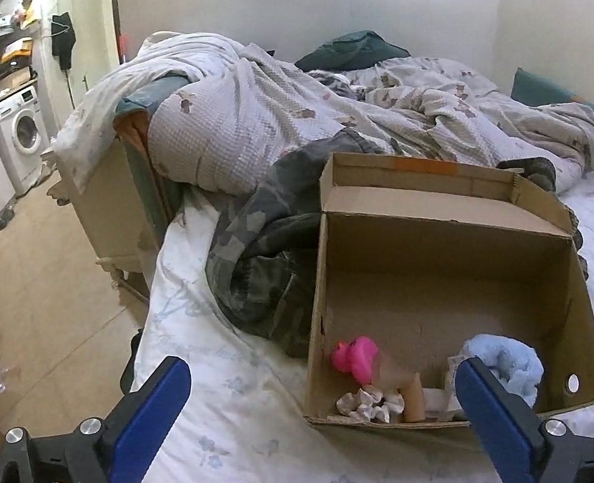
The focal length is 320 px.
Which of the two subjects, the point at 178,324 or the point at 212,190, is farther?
the point at 212,190

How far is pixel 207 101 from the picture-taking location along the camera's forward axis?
1.633 ft

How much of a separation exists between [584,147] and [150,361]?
3.783ft

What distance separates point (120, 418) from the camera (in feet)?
0.220

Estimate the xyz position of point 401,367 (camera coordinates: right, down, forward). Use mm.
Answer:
(108, 130, 298)

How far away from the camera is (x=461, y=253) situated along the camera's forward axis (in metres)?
0.311

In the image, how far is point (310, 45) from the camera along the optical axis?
1.409 metres

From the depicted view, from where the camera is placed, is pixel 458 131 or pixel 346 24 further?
pixel 346 24

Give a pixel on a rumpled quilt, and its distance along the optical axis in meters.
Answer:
[274,116], 0.594 meters

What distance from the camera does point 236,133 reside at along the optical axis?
49.5 centimetres

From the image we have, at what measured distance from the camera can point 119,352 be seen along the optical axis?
85.3cm

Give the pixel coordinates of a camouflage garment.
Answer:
(264, 244)

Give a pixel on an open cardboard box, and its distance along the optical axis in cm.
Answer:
[579, 321], 22.4 cm

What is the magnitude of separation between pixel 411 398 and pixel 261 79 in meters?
0.721

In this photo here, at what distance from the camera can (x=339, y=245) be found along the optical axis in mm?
331

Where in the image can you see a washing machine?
(25,131)

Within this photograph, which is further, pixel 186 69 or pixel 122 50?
pixel 122 50

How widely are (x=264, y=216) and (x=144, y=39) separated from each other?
1.609 m

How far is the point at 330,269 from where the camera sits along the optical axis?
0.372 meters

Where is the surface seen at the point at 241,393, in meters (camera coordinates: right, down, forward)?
(-0.059, 0.152, 0.293)

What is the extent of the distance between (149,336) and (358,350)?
0.264m

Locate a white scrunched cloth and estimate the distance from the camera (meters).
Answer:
[370, 402], 0.258 meters
